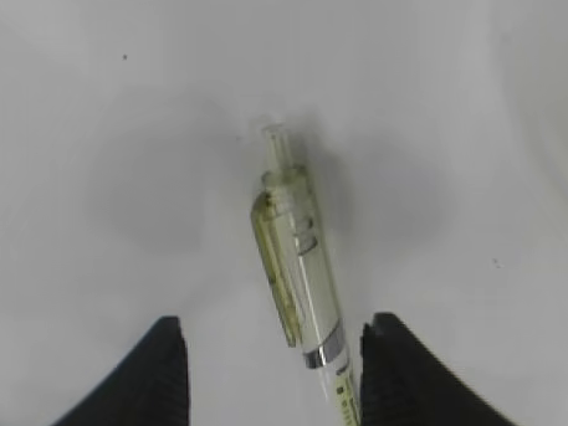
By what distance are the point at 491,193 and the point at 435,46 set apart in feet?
0.131

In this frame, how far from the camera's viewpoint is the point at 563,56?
0.142m

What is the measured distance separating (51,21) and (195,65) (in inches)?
1.24

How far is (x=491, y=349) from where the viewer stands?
0.559 ft

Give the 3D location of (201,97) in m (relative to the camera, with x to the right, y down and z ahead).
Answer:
(-0.019, -0.026, 0.138)

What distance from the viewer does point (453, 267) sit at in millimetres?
160

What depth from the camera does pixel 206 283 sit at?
0.510ft

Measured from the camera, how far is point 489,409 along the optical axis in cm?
8.5

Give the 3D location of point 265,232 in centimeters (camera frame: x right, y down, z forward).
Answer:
(-0.4, 0.5, 14.5)

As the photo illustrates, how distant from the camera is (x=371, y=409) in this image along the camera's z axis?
0.360 ft

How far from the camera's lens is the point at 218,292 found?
15.7 centimetres

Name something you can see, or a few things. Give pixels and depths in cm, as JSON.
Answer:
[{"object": "green pen", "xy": [303, 272], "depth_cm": 14.7}]

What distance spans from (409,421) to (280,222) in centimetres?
6.4

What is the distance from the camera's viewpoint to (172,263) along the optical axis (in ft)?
0.501

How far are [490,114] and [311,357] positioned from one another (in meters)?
0.074
